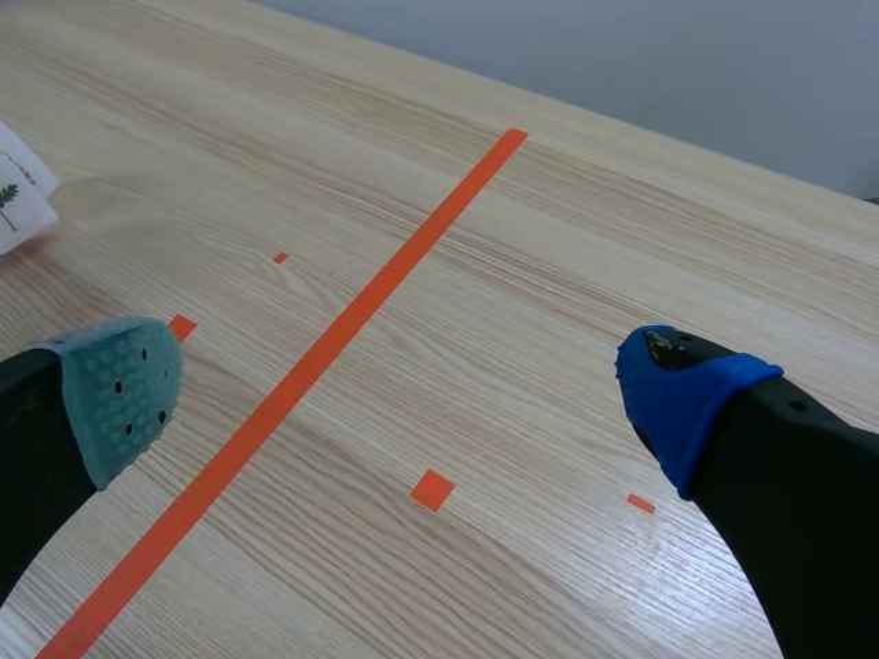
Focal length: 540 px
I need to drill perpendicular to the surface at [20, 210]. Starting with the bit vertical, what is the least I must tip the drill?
About 84 deg
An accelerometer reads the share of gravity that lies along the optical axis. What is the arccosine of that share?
About 34 deg
